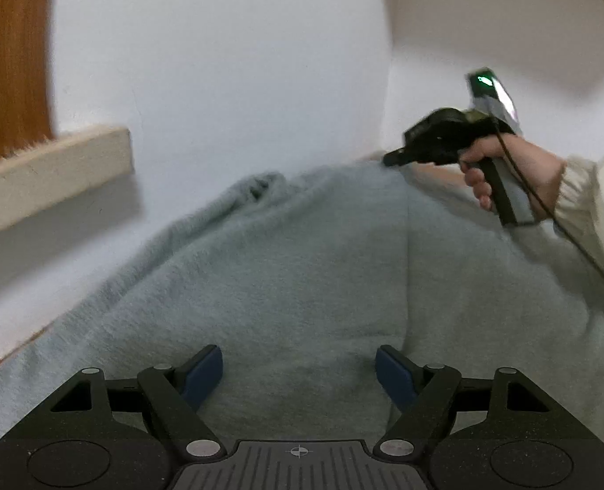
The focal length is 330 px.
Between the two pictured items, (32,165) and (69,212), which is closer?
(32,165)

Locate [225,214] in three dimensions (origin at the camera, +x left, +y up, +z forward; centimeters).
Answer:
(6.8, 2.8, 28.9)

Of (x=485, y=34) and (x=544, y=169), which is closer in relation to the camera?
(x=544, y=169)

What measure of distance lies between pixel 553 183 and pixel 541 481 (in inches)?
9.46

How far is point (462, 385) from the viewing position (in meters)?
0.083

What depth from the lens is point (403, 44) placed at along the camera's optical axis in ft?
1.664

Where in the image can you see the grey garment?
(292, 270)

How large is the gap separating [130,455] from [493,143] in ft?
0.927

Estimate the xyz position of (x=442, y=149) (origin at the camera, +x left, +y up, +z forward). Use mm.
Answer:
(-125, 88, 268)

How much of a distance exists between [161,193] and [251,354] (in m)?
0.156

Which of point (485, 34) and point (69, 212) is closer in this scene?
point (69, 212)

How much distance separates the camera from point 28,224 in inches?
5.84

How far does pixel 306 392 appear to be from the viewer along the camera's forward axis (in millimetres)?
140

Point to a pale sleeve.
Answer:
[601,217]

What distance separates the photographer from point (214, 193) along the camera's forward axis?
0.295 m

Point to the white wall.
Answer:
(213, 80)

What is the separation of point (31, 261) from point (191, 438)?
0.585 feet

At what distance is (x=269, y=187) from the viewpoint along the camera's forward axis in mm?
325

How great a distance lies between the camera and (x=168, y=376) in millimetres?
95

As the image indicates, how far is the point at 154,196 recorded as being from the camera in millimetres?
238
